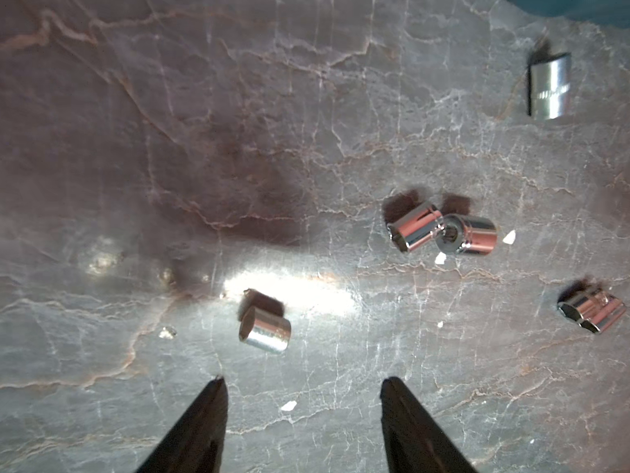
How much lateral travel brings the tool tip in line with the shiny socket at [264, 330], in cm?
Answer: Left 1.7 cm
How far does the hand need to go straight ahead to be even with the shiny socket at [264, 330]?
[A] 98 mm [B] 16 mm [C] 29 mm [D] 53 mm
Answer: C
